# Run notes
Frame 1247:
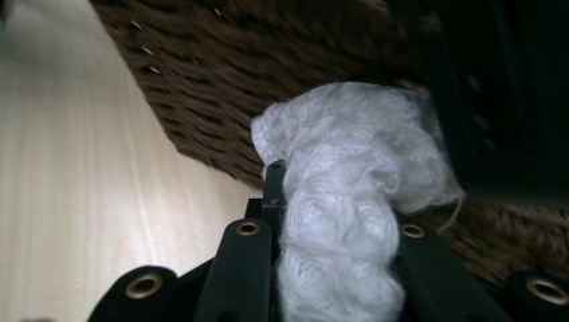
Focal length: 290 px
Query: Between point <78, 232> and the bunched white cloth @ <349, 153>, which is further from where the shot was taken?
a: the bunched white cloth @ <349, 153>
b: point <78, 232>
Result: b
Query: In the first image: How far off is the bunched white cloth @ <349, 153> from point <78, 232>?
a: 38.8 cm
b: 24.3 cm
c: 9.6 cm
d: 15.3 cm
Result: d
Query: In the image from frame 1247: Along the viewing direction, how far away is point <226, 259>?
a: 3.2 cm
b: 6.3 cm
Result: b
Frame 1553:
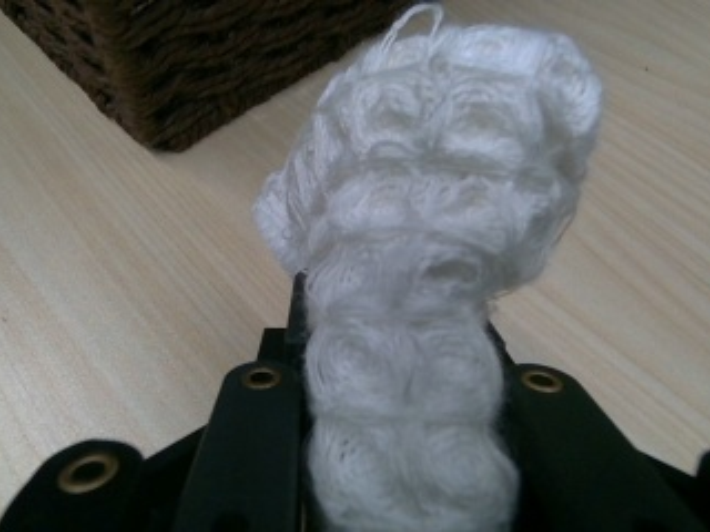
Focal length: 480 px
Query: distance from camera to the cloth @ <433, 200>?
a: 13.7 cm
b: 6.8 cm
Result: b
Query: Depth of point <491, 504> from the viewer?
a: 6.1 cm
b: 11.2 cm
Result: a
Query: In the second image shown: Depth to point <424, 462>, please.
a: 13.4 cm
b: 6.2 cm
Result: b
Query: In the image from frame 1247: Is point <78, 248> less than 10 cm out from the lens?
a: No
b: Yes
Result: a
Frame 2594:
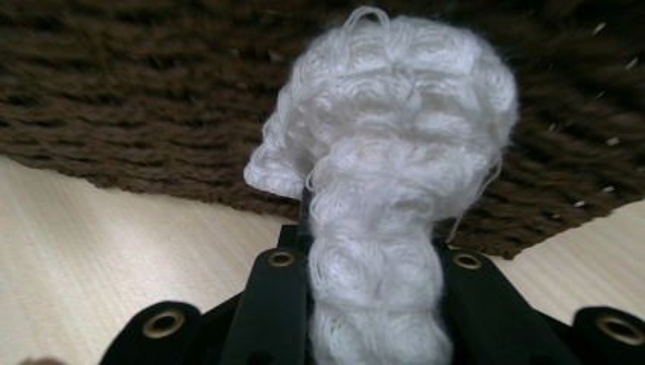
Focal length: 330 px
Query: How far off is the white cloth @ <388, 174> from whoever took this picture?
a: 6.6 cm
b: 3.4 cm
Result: a
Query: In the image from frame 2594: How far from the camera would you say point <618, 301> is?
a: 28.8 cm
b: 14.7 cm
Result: b
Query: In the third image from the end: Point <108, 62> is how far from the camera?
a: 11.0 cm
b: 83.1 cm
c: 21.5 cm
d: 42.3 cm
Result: c
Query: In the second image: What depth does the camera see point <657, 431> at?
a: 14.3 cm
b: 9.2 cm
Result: a
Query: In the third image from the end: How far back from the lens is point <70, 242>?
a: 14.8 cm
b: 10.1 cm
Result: a
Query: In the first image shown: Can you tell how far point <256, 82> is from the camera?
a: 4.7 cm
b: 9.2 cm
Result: b
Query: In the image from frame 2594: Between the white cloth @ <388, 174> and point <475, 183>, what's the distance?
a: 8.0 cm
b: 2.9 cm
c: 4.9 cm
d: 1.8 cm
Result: d
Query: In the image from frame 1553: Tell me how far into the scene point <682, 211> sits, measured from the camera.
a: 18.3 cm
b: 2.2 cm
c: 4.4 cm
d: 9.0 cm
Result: a
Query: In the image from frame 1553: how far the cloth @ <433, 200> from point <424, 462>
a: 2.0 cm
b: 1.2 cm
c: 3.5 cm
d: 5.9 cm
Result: c
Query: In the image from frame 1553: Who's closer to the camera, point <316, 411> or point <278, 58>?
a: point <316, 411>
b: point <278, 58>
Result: a
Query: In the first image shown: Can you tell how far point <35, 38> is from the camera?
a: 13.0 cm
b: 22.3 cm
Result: b
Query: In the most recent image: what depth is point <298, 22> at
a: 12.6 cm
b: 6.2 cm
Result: b
